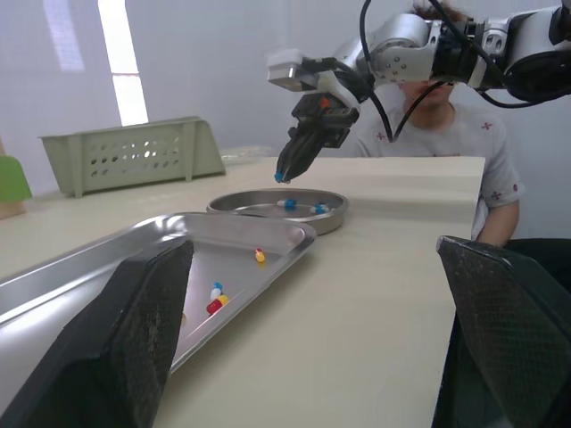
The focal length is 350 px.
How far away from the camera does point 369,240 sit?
0.345 metres

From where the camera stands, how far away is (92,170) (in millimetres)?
647

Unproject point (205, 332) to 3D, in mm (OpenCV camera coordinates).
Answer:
(-49, 67, 198)

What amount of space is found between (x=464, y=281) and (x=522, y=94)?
33.8cm

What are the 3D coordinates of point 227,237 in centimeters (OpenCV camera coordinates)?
(-6.8, 2.4, 36.6)

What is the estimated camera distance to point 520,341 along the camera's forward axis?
6.8 centimetres

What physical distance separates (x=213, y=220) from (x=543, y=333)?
0.345m

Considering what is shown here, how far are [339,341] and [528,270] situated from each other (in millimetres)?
153

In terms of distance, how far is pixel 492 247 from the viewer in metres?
0.084

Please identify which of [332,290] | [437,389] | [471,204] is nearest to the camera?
[437,389]

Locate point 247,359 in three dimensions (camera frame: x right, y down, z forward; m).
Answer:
(-0.025, 0.083, 0.200)

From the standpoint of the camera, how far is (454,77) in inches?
14.62

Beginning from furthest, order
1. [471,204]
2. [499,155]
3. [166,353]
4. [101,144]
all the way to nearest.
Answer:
[499,155]
[101,144]
[471,204]
[166,353]

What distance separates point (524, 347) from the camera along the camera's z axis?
0.067m

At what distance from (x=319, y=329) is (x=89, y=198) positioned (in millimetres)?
583

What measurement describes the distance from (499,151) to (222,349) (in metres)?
0.953

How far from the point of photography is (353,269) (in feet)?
0.958

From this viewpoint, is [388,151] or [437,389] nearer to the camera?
[437,389]

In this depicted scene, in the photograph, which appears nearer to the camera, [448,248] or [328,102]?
[448,248]

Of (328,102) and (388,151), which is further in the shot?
(388,151)

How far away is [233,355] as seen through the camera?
203 mm

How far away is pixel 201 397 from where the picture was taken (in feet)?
0.578

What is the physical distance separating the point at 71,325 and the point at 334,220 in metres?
0.326
